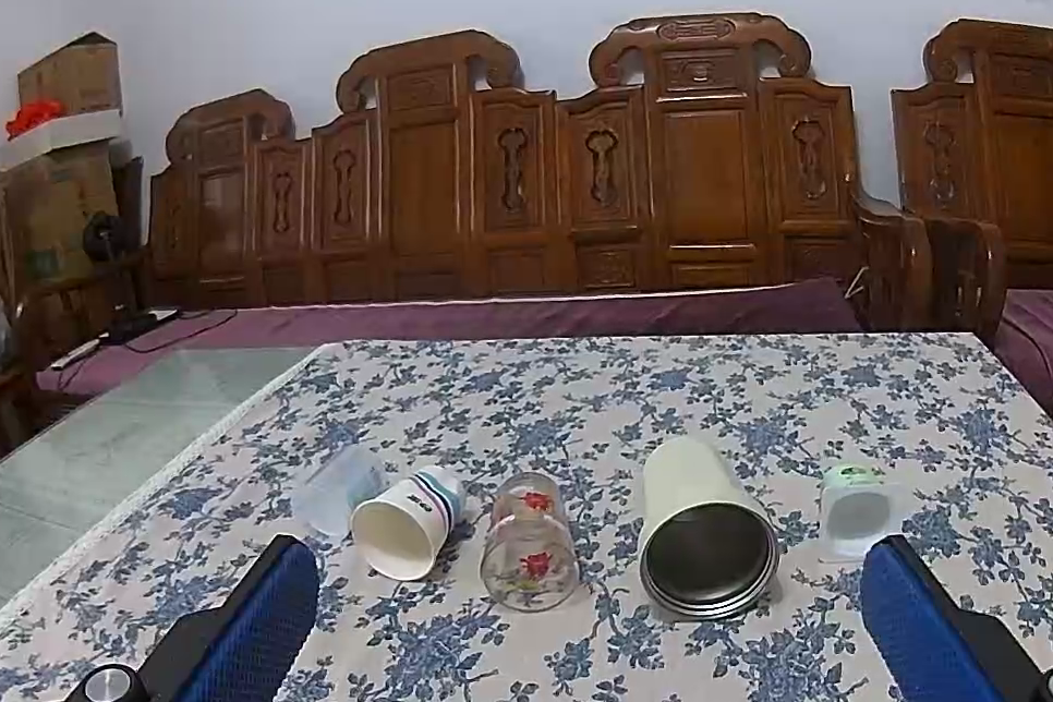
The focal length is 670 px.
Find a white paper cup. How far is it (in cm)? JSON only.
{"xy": [402, 525], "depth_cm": 47.2}
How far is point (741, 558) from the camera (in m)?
0.440
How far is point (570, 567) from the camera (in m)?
0.469
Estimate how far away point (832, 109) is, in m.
1.411
